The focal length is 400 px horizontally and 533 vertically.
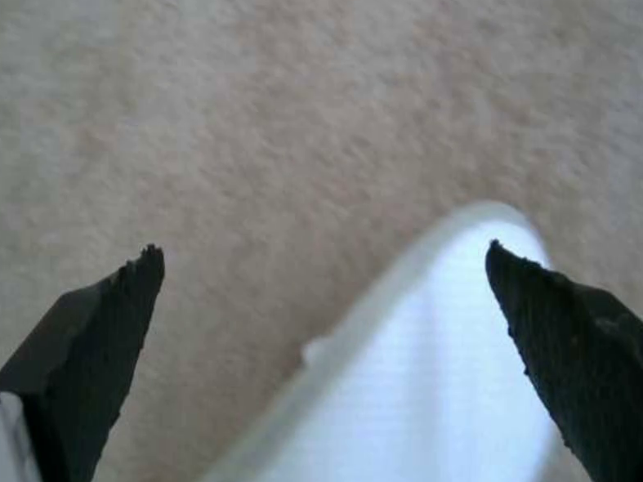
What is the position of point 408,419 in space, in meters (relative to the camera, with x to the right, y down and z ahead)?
(0.032, 0.050, 0.147)

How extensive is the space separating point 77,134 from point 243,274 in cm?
11.7

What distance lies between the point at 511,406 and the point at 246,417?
0.119m

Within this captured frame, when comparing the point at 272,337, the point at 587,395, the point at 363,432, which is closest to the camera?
the point at 587,395

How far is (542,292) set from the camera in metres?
0.105

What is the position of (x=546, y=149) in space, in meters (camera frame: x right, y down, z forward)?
(0.146, -0.044, 0.270)

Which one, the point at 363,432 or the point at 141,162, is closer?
the point at 363,432

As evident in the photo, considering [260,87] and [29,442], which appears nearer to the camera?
[29,442]

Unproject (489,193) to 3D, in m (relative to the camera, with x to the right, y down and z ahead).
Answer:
(0.103, -0.022, 0.253)

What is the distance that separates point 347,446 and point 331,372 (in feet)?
0.067

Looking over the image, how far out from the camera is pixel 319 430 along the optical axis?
0.453 feet

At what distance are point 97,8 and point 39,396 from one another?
25.0cm

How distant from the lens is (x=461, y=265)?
167mm

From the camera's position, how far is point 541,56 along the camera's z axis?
0.297 metres

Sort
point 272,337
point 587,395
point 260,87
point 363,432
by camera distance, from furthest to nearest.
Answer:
point 260,87 → point 272,337 → point 363,432 → point 587,395

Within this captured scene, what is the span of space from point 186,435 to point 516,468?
14.8 centimetres

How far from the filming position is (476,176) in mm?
256

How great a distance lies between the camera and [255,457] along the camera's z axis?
14.0 cm

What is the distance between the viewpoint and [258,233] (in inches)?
8.74

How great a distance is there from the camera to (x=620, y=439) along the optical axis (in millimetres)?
82

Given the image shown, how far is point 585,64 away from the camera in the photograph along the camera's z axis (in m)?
0.301

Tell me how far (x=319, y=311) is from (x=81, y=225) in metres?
0.134
